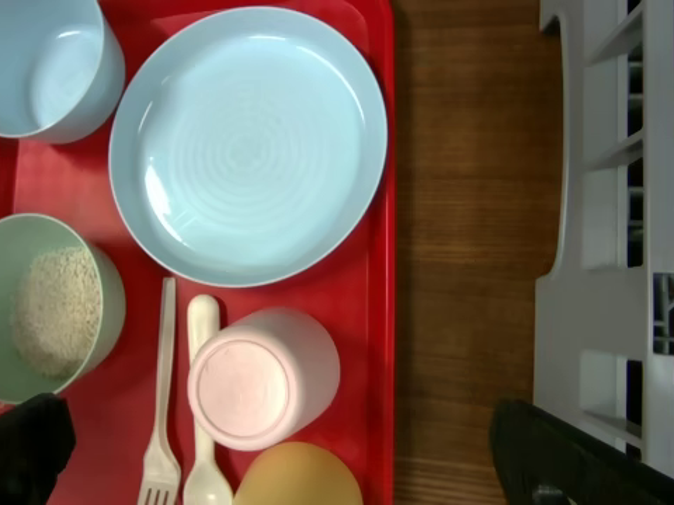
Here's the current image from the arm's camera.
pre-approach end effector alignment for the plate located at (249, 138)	23mm left; 12mm up.
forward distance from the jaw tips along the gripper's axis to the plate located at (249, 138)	243mm.
